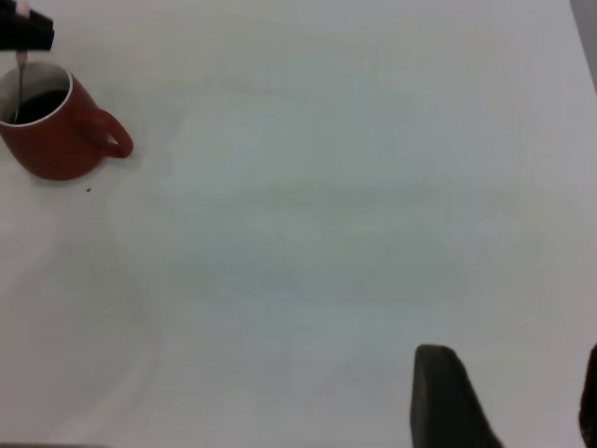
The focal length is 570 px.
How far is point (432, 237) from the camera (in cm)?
55.0
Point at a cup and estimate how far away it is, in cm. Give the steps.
Position in the image: (52, 132)
Opposite edges: (19, 161), (88, 93)
Size in the image = √((88 - 19)² + (161 - 93)²) = 97 px
True size ≈ 9.5 cm
Depth = focal length · true size / size in the image = 570 · 9.5 / 97 = 55.8 cm
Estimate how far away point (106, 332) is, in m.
0.51
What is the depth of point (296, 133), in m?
0.62
